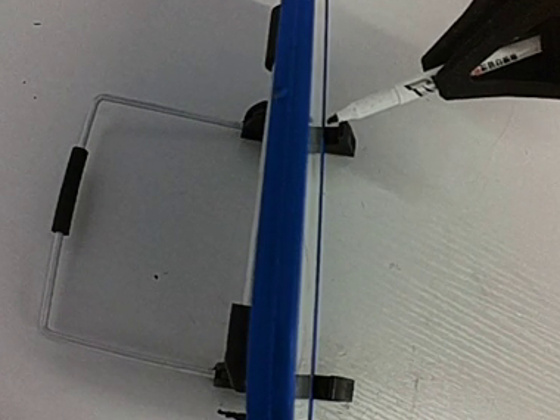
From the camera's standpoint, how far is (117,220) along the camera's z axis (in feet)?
0.974

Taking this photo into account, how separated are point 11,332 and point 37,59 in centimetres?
20.0

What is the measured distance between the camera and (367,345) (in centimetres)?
28.4

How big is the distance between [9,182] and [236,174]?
151mm

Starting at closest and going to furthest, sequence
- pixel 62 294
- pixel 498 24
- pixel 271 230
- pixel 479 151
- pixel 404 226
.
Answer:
pixel 271 230 → pixel 498 24 → pixel 62 294 → pixel 404 226 → pixel 479 151

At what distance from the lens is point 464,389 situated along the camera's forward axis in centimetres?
28.0

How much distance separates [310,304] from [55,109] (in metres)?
0.216

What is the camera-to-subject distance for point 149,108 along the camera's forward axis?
33.1cm

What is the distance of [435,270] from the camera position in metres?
0.310

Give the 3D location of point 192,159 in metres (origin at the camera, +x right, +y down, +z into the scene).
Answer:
(-0.057, -0.032, 0.321)

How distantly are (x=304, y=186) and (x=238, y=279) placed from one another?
23.4 centimetres

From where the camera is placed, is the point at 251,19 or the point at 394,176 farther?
the point at 251,19

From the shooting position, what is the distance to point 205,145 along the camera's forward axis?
0.327m

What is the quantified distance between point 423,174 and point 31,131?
0.893 ft

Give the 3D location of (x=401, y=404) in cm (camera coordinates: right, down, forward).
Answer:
(7.0, 11.4, 27.2)

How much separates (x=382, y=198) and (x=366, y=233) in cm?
2.8

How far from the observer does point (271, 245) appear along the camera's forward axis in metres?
0.062

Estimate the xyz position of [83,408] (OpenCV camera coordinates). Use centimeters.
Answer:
(-10.8, 11.0, 24.8)

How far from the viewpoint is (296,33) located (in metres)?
0.077

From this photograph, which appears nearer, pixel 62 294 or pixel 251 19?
pixel 62 294

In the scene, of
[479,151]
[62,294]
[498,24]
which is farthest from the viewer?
[479,151]

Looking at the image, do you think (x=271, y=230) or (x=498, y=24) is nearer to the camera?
(x=271, y=230)

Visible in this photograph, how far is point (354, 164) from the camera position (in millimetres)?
333
